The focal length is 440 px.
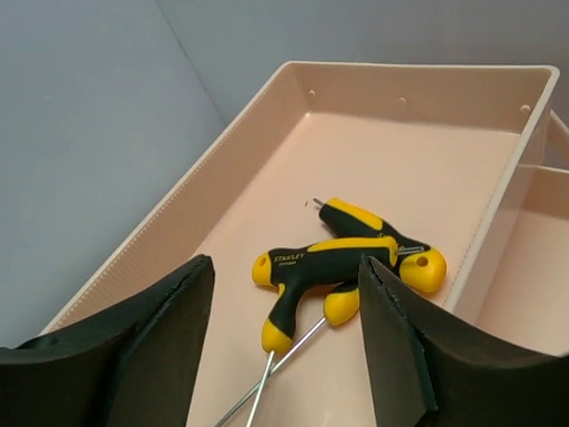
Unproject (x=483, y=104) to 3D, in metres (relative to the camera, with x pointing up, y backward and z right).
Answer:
(0.059, -0.232, 0.108)

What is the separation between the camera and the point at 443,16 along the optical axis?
291 mm

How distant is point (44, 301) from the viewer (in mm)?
557

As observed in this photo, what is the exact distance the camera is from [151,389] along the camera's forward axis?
0.091 metres

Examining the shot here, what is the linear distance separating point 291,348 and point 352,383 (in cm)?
3.2

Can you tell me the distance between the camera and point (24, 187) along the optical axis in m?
0.501

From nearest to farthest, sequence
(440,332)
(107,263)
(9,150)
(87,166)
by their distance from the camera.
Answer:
(440,332), (107,263), (9,150), (87,166)

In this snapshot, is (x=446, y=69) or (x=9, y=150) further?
(x=9, y=150)

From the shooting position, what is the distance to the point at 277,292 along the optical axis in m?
0.217

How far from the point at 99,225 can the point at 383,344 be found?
0.541 m

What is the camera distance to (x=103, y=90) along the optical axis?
0.525 m

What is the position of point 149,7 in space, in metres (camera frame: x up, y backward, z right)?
(0.249, -0.530, -0.163)

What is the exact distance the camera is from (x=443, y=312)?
0.309 ft

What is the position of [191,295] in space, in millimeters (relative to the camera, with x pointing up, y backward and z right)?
(-23, -121, -26)

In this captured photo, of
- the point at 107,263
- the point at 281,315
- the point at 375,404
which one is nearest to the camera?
the point at 375,404

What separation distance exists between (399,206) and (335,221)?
35 millimetres

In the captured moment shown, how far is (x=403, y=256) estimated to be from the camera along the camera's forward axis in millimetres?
190

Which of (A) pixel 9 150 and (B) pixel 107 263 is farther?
(A) pixel 9 150

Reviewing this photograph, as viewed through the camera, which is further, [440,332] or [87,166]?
[87,166]

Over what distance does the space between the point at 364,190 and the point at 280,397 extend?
0.119 metres

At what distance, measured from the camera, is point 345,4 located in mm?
344

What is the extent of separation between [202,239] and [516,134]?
7.38 inches

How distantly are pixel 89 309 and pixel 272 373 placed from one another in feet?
0.327
